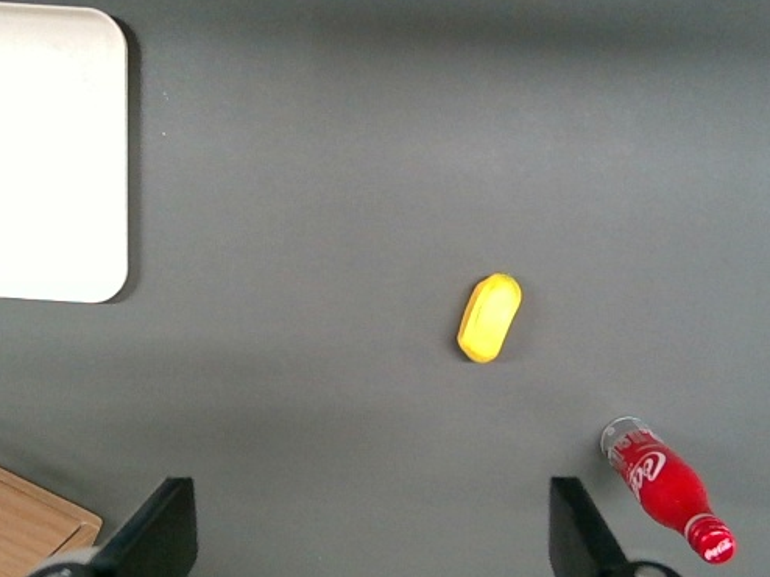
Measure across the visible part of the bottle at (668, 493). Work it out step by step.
True size ≈ 5.2 cm
Opposite edges: (648, 514), (693, 469)
Size in pixels = sqrt((693 - 648)^2 + (514 - 469)^2) = 64 px
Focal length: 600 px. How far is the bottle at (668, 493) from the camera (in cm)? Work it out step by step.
Distance from the camera = focal length * true size / size in pixels = 600 * 5.2 / 64 = 48.8 cm
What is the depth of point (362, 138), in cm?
55.4
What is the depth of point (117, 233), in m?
0.563
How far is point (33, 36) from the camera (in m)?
0.539
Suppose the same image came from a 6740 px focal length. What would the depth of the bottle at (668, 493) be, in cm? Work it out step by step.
Distance from the camera = focal length * true size / size in pixels = 6740 * 5.2 / 64 = 547.6 cm
